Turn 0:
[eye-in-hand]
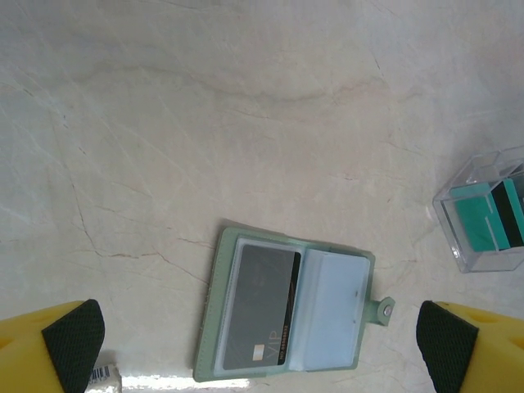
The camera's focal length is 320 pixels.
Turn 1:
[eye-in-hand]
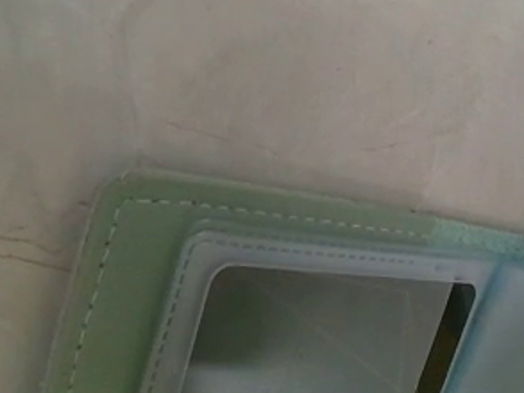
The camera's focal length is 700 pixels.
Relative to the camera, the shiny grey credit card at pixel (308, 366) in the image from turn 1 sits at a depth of 4.3 inches.
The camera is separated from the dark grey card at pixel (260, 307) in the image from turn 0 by 9.1 inches.
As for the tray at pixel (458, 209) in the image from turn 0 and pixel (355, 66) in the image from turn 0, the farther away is the tray at pixel (458, 209) in the image from turn 0.
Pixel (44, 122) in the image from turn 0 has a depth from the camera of 6.9 inches.
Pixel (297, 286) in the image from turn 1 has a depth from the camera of 4.1 inches.
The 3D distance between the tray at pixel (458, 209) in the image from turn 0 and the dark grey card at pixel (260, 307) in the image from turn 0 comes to 10.4 inches.
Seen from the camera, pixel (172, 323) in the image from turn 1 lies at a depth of 3.8 inches.
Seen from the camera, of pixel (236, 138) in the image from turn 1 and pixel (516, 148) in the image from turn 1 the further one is pixel (516, 148) in the image from turn 1.
